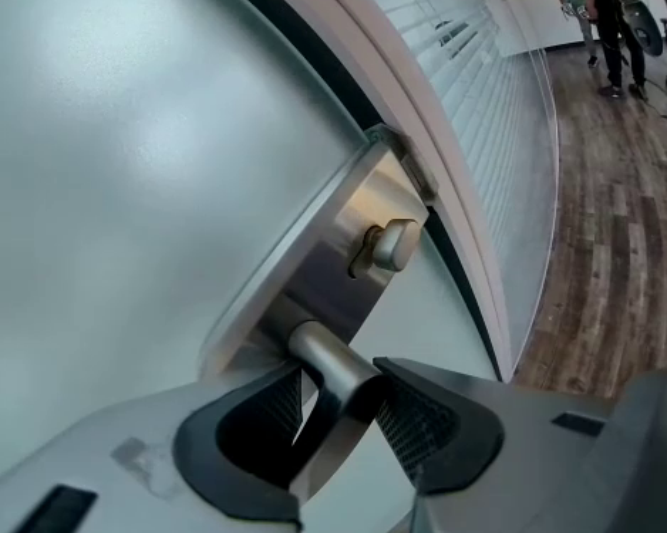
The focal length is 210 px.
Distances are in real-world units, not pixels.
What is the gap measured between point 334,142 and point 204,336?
0.139 metres

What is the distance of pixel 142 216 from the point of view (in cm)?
7.8

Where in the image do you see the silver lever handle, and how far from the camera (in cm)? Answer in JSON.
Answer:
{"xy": [327, 361], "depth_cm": 8.9}

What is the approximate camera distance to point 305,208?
128 millimetres

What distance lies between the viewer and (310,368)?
9.4 cm

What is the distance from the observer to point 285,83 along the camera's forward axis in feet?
0.318

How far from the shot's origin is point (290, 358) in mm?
100

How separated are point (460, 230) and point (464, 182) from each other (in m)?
0.044

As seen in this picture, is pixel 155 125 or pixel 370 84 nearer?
pixel 155 125

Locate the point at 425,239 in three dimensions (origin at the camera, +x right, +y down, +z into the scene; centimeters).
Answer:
(8.7, -2.5, 19.2)

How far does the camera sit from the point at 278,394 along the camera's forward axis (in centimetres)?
7.6

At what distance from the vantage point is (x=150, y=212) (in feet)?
0.262

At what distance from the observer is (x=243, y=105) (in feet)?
0.296

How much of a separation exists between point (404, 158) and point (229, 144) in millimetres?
108

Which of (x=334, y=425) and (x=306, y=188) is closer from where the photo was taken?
(x=334, y=425)

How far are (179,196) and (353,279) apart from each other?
0.096 meters

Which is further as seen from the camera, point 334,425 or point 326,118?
point 326,118

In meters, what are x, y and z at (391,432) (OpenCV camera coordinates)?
(0.025, 0.074, 0.080)
